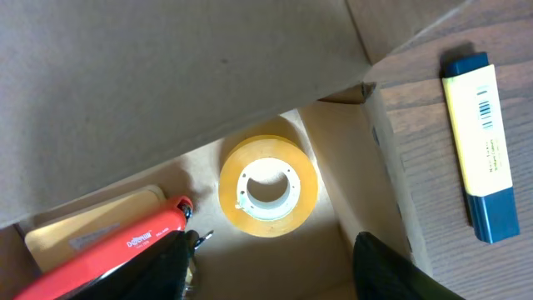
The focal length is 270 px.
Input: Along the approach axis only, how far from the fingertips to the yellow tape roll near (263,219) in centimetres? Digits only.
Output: 4.8
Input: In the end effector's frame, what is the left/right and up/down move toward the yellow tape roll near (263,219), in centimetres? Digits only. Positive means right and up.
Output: -0.2, -2.9
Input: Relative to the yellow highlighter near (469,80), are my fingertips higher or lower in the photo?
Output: lower
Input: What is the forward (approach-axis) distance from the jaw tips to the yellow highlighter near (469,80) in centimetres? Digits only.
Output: 8.0
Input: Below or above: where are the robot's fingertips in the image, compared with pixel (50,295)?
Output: above
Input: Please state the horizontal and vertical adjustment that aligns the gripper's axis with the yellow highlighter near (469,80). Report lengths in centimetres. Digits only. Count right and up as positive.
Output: 11.2, 4.2
